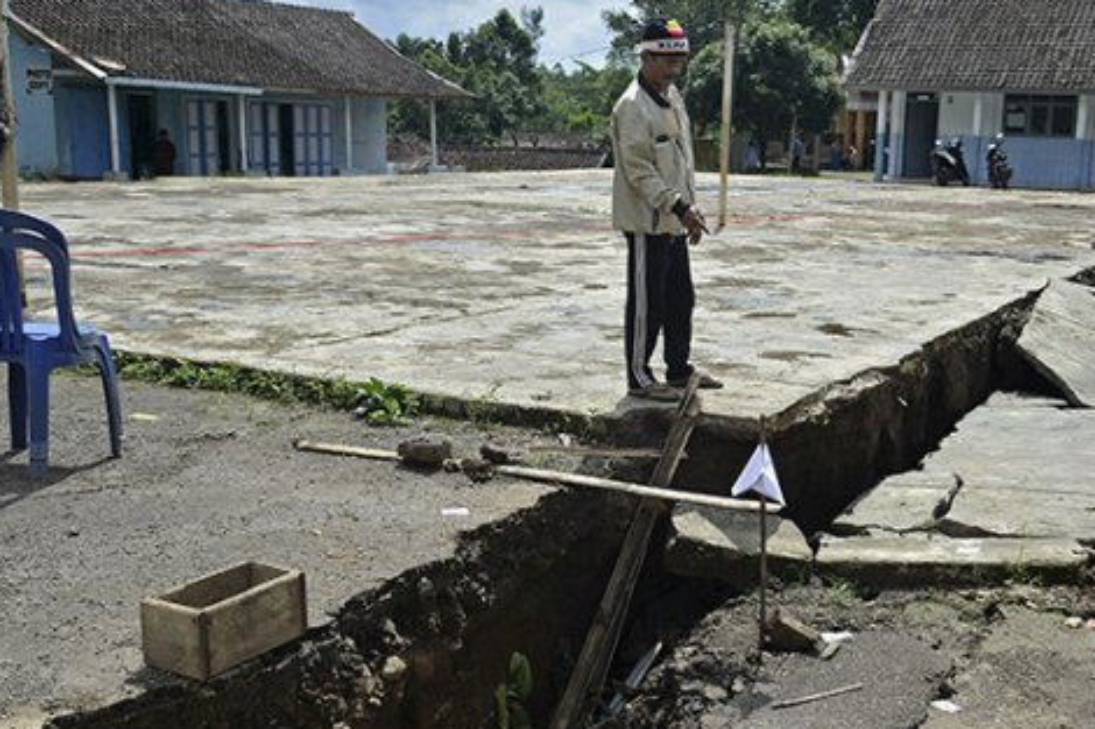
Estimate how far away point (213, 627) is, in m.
2.908
